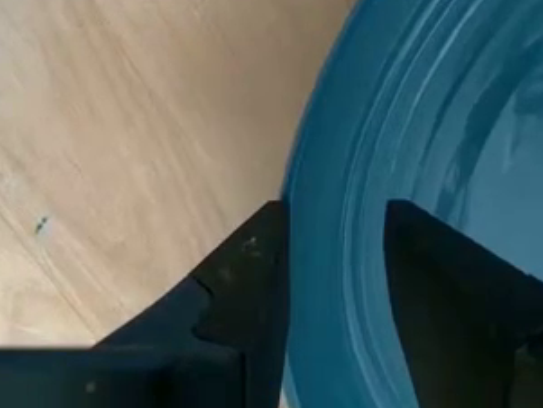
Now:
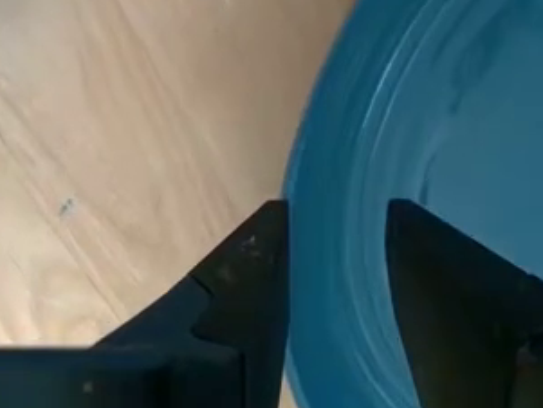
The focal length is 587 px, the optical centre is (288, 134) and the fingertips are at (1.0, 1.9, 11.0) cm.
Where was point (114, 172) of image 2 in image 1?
[93, 187]
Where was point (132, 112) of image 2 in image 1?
[111, 119]
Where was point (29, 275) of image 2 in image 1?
[2, 300]
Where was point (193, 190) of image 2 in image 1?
[183, 205]
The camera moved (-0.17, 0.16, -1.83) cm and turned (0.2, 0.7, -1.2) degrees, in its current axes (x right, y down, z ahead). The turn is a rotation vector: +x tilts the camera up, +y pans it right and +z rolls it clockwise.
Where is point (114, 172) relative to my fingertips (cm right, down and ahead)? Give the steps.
Same point in image 1: (93, 187)
Lens distortion: small
Without the rotation = (93, 187) rotated by (-0.2, -0.7, 1.2) degrees = (84, 185)
Shift in x = 84 - 114 = -30 px
Pixels from centre = 84 - 288 = -204 px
Depth = (focal length * move right - pixels from centre * move ahead) / shift = (587 * (-0.17) - (-204) * (-1.83)) / (-30) = (-99.79 - 373.32) / (-30) = -473.11 / (-30) = 15.8 cm
Right of the camera = (x - centre x) * depth / focal length = (114 - 288) * 15.8 / 587 = -4.7 cm
Down from the camera = (y - centre y) * depth / focal length = (172 - 134) * 15.8 / 587 = 1.0 cm
Offset = (right, down, depth) - fingertips = (-4.7, 1.0, 15.8) - (1.0, 1.9, 11.0) = (-5.7, -0.9, 4.8) cm
Would closing now pinch that exact spot? no
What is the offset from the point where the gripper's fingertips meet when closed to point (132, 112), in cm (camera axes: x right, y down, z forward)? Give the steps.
Same point in image 1: (111, 119)
Lens distortion: small
Without the rotation = (111, 119) rotated by (-0.2, -0.7, 1.2) degrees = (103, 117)
Shift in x = 103 - 132 = -29 px
Pixels from centre = 103 - 288 = -185 px
Depth = (focal length * move right - pixels from centre * move ahead) / shift = (587 * (-0.17) - (-185) * (-1.83)) / (-29) = (-99.79 - 338.55) / (-29) = -438.34 / (-29) = 15.1 cm
Right of the camera = (x - centre x) * depth / focal length = (132 - 288) * 15.1 / 587 = -4.0 cm
Down from the camera = (y - centre y) * depth / focal length = (112 - 134) * 15.1 / 587 = -0.6 cm
Offset = (right, down, depth) - fingertips = (-4.0, -0.6, 15.1) - (1.0, 1.9, 11.0) = (-5.0, -2.5, 4.1) cm
Would closing now pinch that exact spot? no
